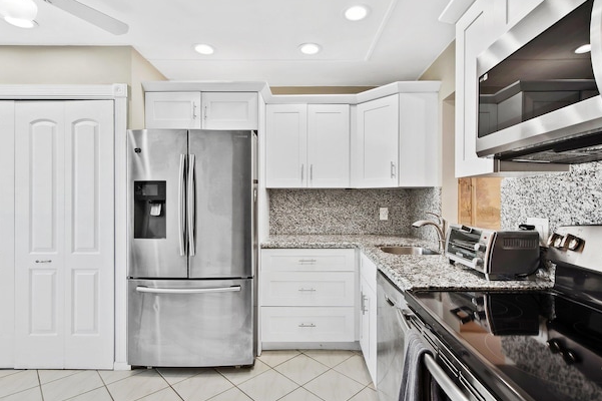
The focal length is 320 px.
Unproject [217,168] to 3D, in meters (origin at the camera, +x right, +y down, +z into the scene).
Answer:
(-0.61, -0.23, 2.33)

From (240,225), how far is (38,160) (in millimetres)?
1558

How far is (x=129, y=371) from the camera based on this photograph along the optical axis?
93.0 inches

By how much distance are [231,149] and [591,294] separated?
209cm

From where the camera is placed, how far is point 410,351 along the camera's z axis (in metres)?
1.08

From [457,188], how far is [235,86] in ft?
6.43

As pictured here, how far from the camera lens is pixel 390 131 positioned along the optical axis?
2686 millimetres

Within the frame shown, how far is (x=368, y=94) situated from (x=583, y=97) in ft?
7.01

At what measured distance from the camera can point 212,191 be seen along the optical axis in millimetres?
2325

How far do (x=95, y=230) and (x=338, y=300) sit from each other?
1.94 m

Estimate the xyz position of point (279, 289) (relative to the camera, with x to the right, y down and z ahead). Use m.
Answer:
(-0.17, 0.73, 2.60)

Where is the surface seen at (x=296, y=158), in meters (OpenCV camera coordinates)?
(-0.04, -0.38, 2.92)

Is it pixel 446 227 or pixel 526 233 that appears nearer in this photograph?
pixel 526 233

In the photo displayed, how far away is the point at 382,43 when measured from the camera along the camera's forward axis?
2.31m

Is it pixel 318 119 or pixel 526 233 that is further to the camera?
pixel 318 119

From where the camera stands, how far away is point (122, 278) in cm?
237

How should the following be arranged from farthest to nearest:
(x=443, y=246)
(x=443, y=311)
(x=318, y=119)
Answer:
(x=318, y=119) > (x=443, y=246) > (x=443, y=311)

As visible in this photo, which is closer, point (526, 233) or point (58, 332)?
point (526, 233)

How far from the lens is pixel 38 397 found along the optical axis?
6.73ft

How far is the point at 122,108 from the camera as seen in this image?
2.36 meters

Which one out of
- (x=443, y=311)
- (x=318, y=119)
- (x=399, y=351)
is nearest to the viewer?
(x=443, y=311)

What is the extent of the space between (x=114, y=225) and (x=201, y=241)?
0.68 meters

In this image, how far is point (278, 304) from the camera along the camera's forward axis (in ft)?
8.53
